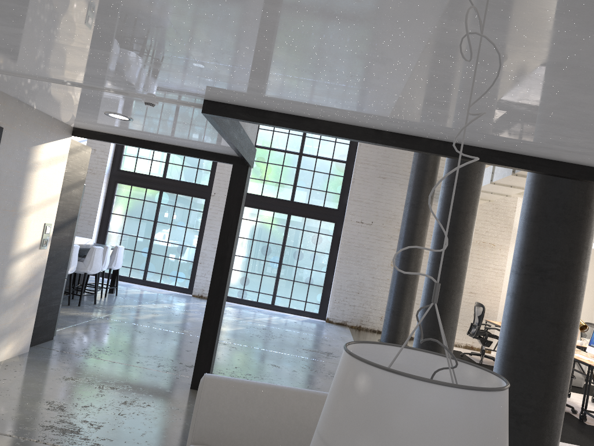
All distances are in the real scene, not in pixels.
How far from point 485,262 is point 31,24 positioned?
10455 mm

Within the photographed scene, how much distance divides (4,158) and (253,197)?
25.1 feet

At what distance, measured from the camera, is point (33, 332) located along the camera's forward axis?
530cm

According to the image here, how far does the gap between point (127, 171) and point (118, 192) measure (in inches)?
21.7

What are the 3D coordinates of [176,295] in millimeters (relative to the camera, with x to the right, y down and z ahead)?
(-2588, 1395, 11061)

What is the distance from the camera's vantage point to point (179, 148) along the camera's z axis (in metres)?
5.12

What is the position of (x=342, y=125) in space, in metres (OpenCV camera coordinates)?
(0.27, -0.62, 3.05)

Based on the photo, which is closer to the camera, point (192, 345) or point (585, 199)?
point (585, 199)

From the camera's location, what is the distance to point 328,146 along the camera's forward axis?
11758 millimetres

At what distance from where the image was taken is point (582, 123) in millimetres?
2276

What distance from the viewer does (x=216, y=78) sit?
8.61 feet

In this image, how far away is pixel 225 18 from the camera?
73.5 inches

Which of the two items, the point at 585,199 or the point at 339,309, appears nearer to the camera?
the point at 585,199

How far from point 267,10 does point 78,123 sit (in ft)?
12.3

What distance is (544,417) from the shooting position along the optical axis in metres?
3.65

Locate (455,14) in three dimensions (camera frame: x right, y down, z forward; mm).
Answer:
(473, -645, 1532)

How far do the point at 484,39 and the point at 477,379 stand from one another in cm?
110

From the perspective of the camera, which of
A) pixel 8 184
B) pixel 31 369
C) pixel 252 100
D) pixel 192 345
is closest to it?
pixel 252 100

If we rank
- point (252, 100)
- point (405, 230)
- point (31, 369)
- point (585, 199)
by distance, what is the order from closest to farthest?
1. point (252, 100)
2. point (585, 199)
3. point (31, 369)
4. point (405, 230)

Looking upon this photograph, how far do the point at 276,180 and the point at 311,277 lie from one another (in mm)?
2332

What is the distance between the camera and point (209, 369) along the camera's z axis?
4.90 metres

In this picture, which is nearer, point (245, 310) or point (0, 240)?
point (0, 240)

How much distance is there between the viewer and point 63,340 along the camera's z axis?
5801 mm
